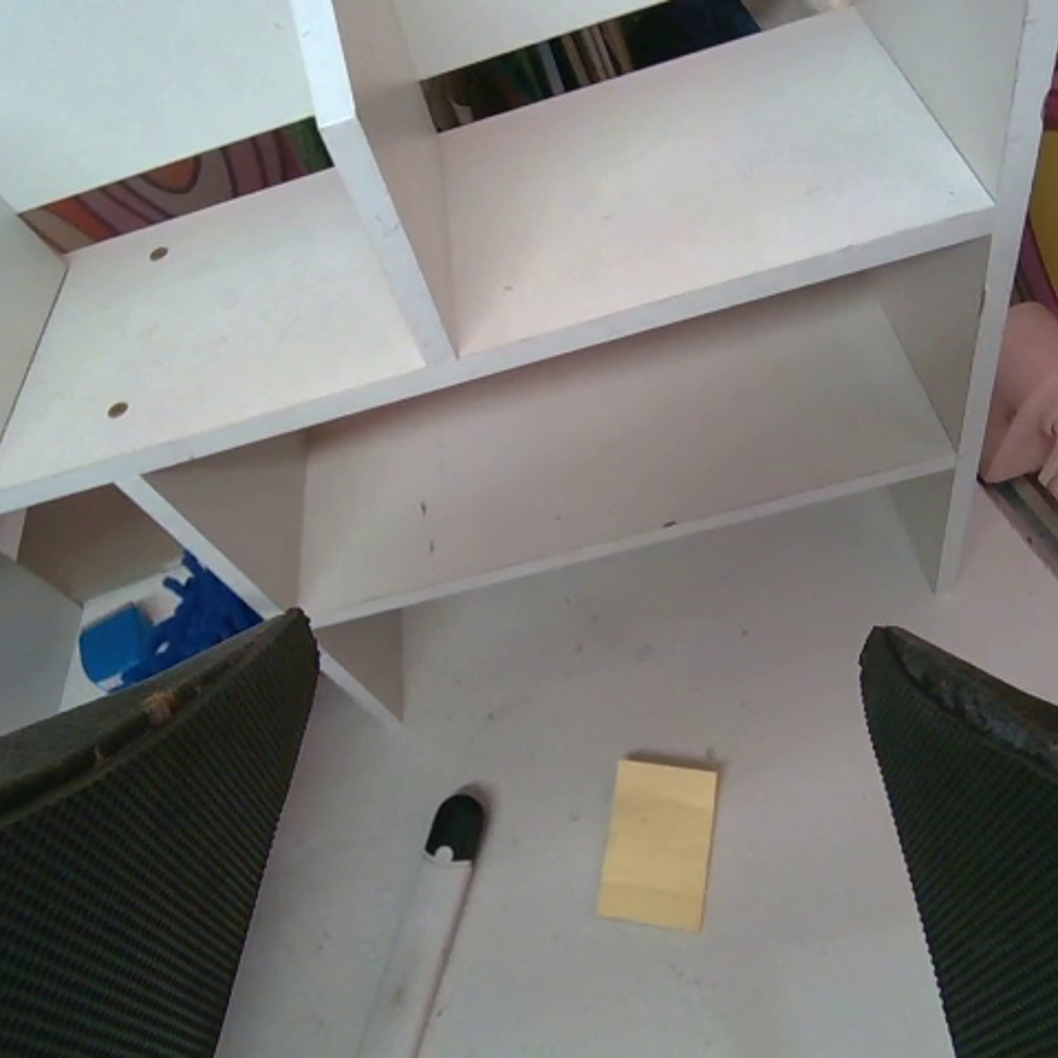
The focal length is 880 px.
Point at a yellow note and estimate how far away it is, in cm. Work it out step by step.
Pixel: (660, 825)
Endpoints: (648, 922), (670, 768)
Size in pixels = sqrt((670 - 648)^2 + (922 - 768)^2) = 156 px
Physical size: about 7.4 cm
Distance from the camera = focal length * physical size / size in pixels = 880 * 7.4 / 156 = 41.7 cm
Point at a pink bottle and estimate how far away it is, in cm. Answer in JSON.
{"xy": [1048, 408], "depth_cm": 46.2}
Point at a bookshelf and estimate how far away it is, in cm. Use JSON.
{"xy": [684, 296], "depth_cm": 28.8}
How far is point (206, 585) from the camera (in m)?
0.548
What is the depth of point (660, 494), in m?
0.402
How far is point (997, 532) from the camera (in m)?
0.485
